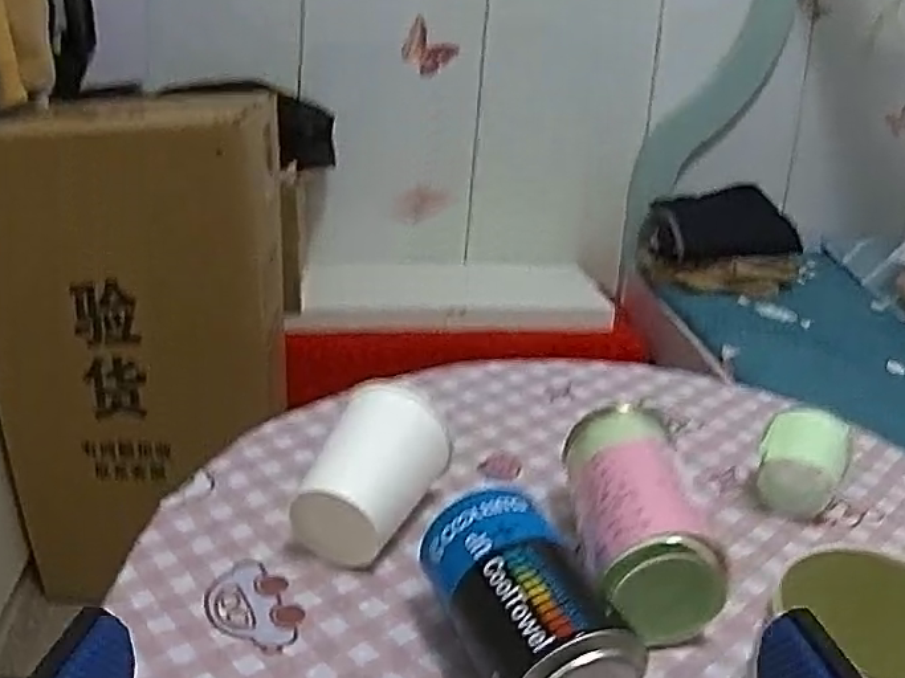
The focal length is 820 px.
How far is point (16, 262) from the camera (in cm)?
105.4
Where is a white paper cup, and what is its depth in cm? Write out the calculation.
Pixel: (388, 446)
Opposite edges: (327, 560), (419, 394)
Apparent span = √((419 − 327)² + (560 − 394)²) = 190 px
Actual span ≈ 10.6 cm
Depth = focal length × actual span ÷ apparent span = 820 × 10.6 ÷ 190 = 45.7 cm
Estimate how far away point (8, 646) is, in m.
1.191
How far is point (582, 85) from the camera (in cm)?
173.2
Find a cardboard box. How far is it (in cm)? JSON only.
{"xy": [123, 231], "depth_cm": 104.9}
